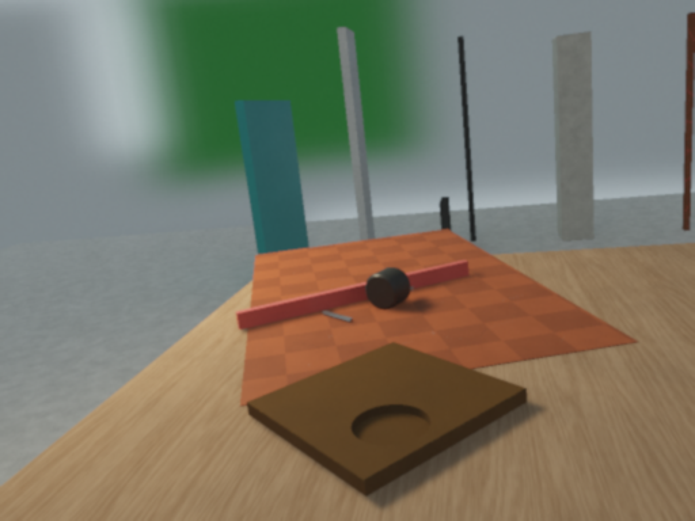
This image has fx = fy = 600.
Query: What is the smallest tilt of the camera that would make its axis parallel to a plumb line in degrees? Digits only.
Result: 76
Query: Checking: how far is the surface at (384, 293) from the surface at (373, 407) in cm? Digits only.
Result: 24.1
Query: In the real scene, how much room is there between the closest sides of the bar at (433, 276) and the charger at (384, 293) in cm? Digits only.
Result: 0.9
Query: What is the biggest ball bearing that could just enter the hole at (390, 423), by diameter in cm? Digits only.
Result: 5.4
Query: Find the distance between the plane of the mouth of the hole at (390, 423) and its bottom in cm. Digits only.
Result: 0.7
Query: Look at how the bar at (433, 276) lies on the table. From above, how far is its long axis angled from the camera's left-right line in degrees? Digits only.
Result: 23
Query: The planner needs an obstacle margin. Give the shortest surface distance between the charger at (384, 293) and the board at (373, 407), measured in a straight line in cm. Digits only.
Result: 11.3
